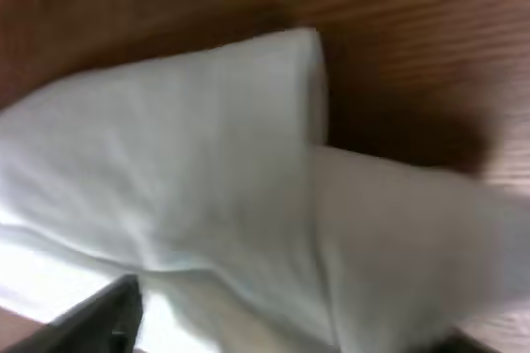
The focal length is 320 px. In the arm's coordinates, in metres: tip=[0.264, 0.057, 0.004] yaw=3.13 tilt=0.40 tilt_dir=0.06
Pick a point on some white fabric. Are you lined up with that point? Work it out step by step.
White fabric: at (235, 176)
Going straight down, the gripper lands at: (254, 284)
Error right in the picture ~ -0.010 m
Error up in the picture ~ 0.030 m
Picture right, in the arm's axes = (cos(yaw), sin(yaw)) = (cos(3.13), sin(3.13)) = (-1.000, 0.012)
Picture up, in the arm's axes = (-sin(yaw), cos(yaw)) = (-0.012, -1.000)
Move = error right * picture right + error up * picture up = -0.010 * (-1.000, 0.012) + 0.030 * (-0.012, -1.000) = (0.010, -0.030) m
New position = tip + move = (0.264, 0.057) + (0.010, -0.030) = (0.274, 0.027) m
Distance to move = sqrt(0.010**2 + (-0.030)**2) = 0.032 m
Lined up (within 0.02 m)? 0.032 >= 0.02, so no
